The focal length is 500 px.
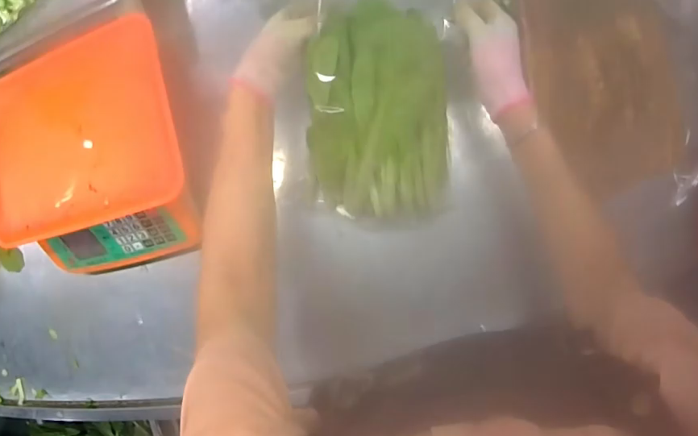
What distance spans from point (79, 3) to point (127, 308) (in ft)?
1.391

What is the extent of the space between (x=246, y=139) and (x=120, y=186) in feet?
0.542

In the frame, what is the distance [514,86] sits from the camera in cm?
45.5

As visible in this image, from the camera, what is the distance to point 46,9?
0.544 m

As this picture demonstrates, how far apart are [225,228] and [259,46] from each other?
0.618 feet

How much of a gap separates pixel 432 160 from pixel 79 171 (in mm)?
404

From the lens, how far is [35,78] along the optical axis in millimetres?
519

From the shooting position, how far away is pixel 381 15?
463 millimetres

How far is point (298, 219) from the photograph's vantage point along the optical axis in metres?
0.648

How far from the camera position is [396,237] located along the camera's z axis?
1.998 ft

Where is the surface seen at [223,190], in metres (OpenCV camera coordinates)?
(-0.117, -0.025, 0.455)

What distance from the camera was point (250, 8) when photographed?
64.8 centimetres

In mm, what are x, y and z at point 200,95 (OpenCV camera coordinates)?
(-202, -165, 643)

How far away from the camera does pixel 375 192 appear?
0.549m

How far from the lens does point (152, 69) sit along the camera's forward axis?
1.643ft

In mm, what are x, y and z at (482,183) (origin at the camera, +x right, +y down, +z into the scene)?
(175, -40, 633)
